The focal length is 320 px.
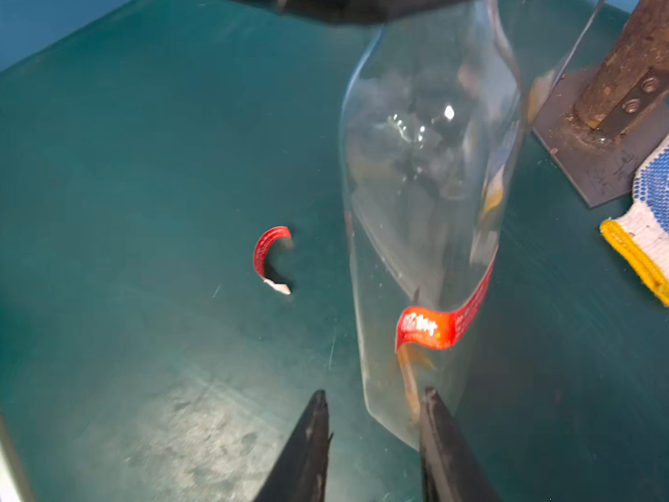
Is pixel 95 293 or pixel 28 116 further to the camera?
pixel 28 116

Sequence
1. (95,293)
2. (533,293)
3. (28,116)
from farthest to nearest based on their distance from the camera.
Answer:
(28,116) → (95,293) → (533,293)

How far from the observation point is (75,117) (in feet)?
1.271

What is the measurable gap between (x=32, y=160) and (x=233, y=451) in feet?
1.167

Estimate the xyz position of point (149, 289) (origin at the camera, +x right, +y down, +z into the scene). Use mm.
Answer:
(-157, 30, 294)

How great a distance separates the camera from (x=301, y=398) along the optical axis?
245 mm

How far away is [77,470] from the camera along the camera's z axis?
0.248m

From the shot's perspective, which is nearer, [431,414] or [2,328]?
[431,414]

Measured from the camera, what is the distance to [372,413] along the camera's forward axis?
9.26 inches

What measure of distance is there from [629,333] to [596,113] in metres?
0.190

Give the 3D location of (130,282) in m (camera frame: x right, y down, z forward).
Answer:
(-0.176, 0.024, 0.298)

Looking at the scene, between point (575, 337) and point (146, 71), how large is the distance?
0.529m

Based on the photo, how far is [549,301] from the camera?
0.246 meters

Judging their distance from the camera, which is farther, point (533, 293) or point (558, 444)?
point (533, 293)

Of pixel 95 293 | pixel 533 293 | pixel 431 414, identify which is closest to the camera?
pixel 431 414

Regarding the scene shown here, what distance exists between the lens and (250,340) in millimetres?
266

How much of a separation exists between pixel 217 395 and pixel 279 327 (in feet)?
0.203

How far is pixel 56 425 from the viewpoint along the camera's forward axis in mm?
262

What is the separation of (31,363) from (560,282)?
0.431 metres

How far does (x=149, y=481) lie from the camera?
24.0cm

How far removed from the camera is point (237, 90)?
37.8 cm

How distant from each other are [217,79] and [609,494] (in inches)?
19.93

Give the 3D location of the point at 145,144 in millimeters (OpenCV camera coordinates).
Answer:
(-202, -108, 360)
